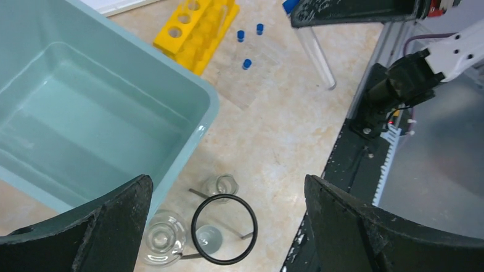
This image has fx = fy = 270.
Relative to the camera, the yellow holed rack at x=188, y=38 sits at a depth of 43.7 cm.
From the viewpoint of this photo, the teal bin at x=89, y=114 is 42.7 cm away.
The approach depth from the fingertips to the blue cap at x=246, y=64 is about 38.8 cm.
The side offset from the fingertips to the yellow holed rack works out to 6.3 cm left.
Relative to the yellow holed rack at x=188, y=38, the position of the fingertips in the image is lower.
